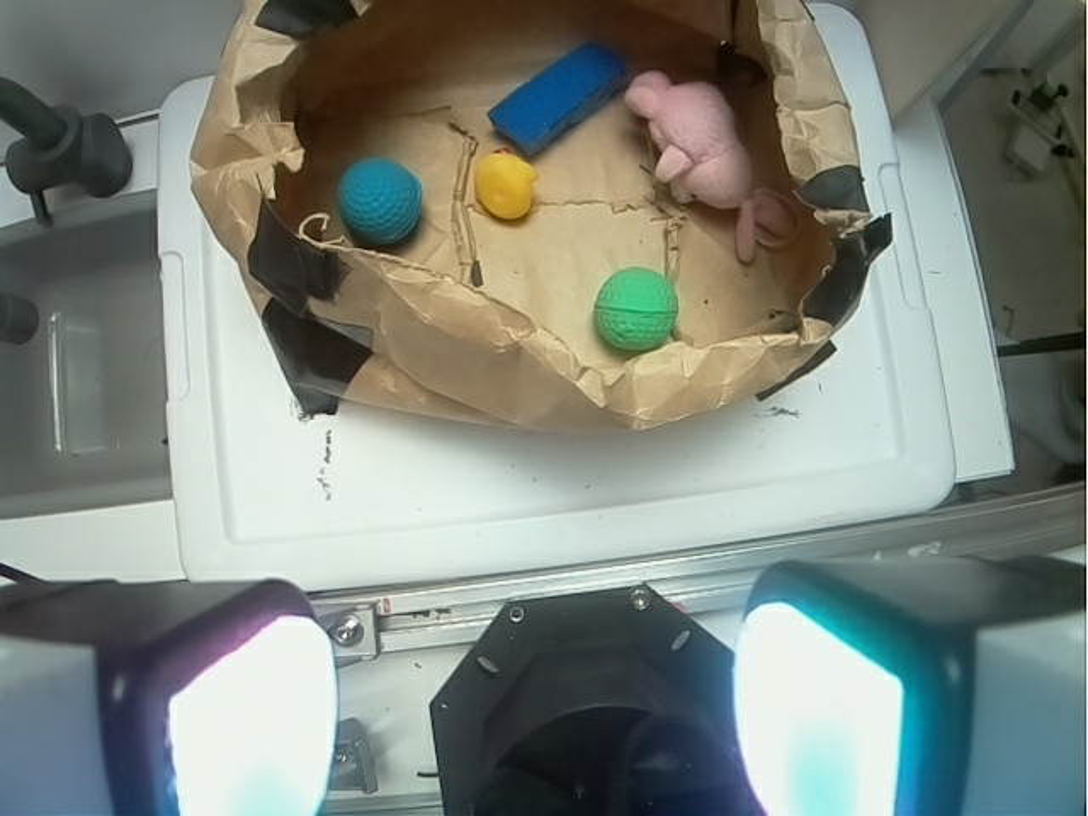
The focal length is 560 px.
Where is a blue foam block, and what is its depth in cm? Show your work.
Position in the image: (572, 89)
Endpoints: (505, 136), (618, 55)
Size in the image = √((618 - 505)² + (136 - 55)²) = 139 px
Actual size ≈ 7.4 cm
Depth = focal length · actual size / size in the image = 560 · 7.4 / 139 = 29.8 cm
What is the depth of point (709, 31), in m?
0.25
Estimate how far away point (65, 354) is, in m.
0.33
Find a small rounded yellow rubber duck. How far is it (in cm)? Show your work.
Position in the image: (504, 177)
Endpoints: (496, 217), (511, 154)
Size in the image = √((511 - 496)² + (217 - 154)²) = 65 px
Actual size ≈ 3.1 cm
Depth = focal length · actual size / size in the image = 560 · 3.1 / 65 = 26.7 cm
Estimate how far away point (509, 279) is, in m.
0.30
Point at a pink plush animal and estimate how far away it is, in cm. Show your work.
Position in the image: (704, 165)
Endpoints: (648, 71), (756, 242)
Size in the image = √((756 - 648)² + (242 - 71)²) = 202 px
Actual size ≈ 10.1 cm
Depth = focal length · actual size / size in the image = 560 · 10.1 / 202 = 28.0 cm
